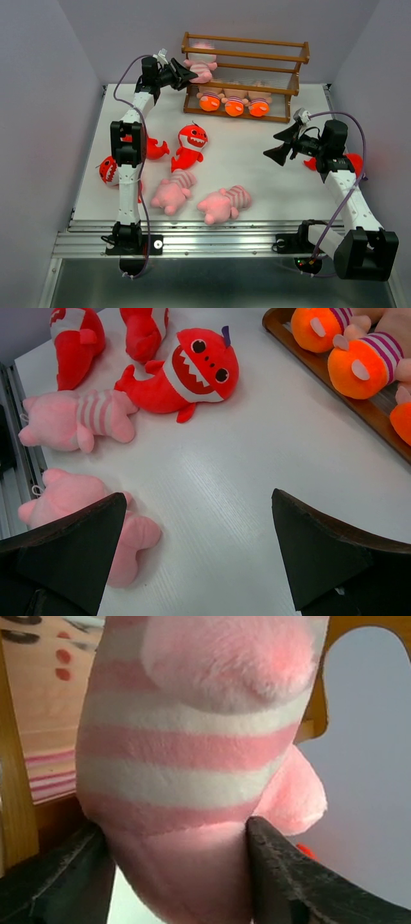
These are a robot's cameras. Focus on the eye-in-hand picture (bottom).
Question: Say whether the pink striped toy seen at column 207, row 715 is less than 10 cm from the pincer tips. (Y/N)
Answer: Y

